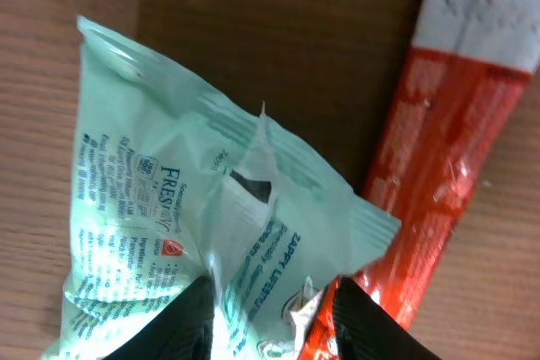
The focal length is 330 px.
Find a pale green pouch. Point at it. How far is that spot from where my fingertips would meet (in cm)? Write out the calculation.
Where the fingertips would meet: pixel (266, 295), depth ≈ 9.5 cm
Pale green pouch: pixel (209, 196), depth ≈ 8.0 cm
Ahead = object depth - fingertip depth = 8.0 - 9.5 = -1.5 cm
Right of the fingertips ≈ -1.4 cm
Down from the fingertips ≈ -3.0 cm
Total distance = √(ahead² + right² + down²) = √((-1.5)² + (-1.4)² + (-3.0)²) = 3.6 cm
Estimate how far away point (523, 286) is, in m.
0.110
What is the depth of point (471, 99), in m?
0.075
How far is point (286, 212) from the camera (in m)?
0.079
